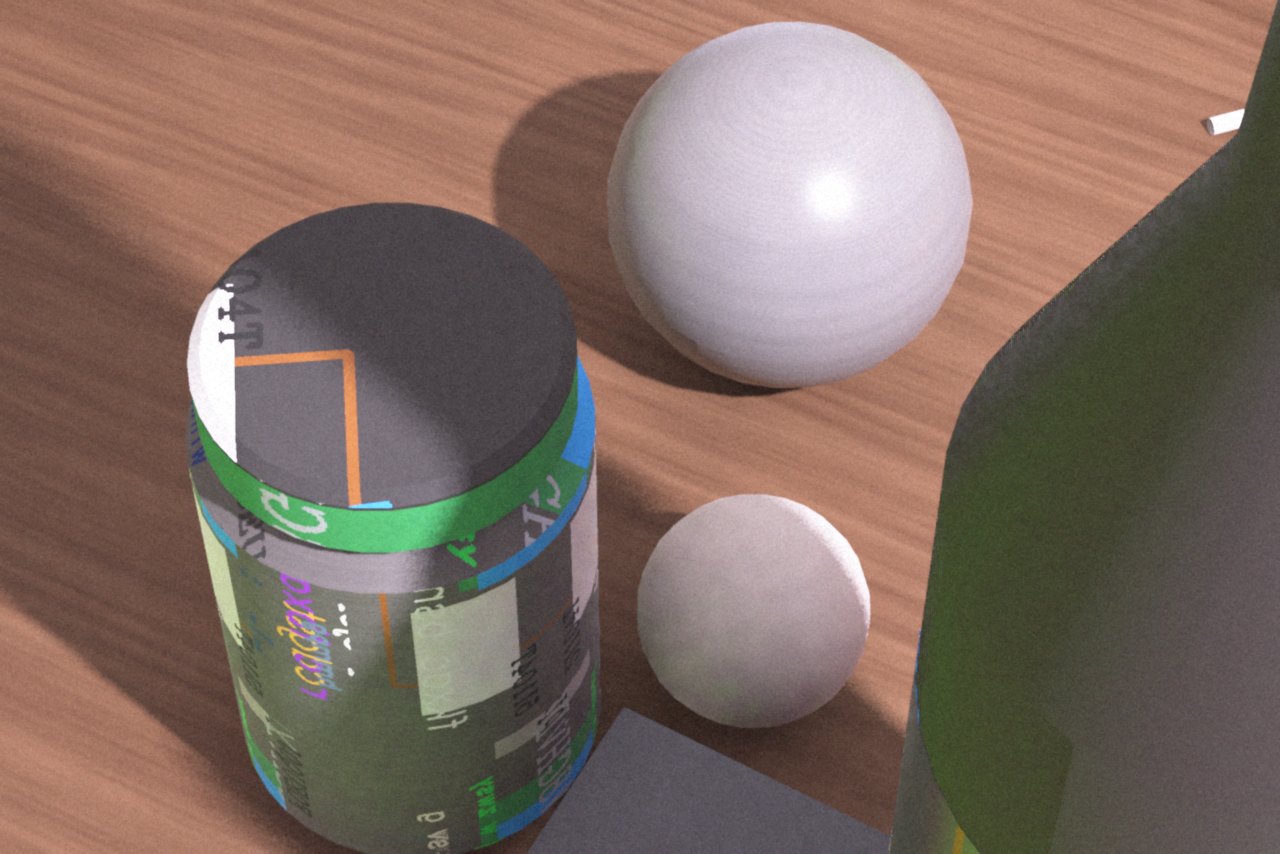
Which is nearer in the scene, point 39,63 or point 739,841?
point 739,841

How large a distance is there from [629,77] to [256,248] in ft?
0.591

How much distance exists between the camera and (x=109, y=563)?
1.753 feet

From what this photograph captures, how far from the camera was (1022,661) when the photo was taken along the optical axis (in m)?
0.300

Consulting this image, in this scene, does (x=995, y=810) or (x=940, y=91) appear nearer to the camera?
(x=995, y=810)

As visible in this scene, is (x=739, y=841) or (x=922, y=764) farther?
(x=739, y=841)

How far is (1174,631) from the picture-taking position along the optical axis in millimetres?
286

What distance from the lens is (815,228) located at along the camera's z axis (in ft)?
1.669

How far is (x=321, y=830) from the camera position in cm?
49.3

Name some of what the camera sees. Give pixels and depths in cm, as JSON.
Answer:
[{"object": "ball", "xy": [753, 611], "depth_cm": 48.5}]

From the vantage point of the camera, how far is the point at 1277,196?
0.261 metres

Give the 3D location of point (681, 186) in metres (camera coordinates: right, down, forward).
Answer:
(0.007, -0.042, 0.515)

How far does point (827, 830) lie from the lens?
44.2 centimetres

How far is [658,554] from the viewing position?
19.63 inches

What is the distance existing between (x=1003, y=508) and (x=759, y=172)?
214mm

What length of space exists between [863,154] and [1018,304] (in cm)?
7.3

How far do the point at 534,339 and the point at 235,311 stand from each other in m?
0.044

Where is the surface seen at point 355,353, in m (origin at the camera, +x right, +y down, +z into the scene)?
(-0.041, -0.011, 0.429)
